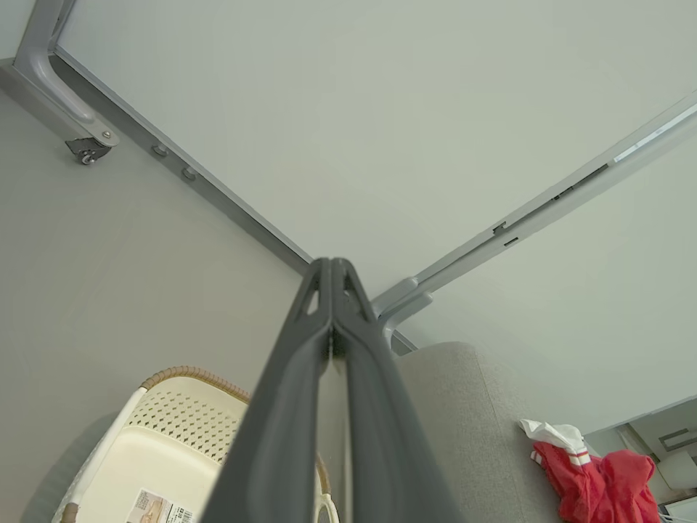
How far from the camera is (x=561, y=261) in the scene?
91.7cm

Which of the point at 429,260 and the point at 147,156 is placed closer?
the point at 147,156

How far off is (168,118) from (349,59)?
0.401m

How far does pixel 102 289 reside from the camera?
544 mm

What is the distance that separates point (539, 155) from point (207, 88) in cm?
70.1

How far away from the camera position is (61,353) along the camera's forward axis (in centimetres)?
45.6

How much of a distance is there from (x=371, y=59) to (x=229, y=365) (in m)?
0.630

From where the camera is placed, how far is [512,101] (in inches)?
27.43

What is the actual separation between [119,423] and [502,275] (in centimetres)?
88.4

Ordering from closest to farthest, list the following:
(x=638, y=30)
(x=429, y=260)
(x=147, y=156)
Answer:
(x=638, y=30), (x=147, y=156), (x=429, y=260)

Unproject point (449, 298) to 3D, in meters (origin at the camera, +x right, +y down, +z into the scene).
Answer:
(0.274, 0.100, 0.994)

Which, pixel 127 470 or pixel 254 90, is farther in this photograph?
pixel 254 90

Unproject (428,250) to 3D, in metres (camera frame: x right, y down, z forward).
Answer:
(0.201, -0.030, 0.907)

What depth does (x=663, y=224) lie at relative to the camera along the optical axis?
33.56 inches

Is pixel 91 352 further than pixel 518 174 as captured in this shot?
No

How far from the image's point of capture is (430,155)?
76.2 cm

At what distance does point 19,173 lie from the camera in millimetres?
531

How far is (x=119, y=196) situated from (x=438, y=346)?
72.1 centimetres

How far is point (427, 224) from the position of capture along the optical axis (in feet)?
2.832

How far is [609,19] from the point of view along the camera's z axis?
24.00 inches

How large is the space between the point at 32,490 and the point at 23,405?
0.321 ft

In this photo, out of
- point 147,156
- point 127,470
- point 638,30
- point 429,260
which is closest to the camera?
point 127,470

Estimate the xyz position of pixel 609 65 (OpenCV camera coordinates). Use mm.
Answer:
(480, -361, 655)
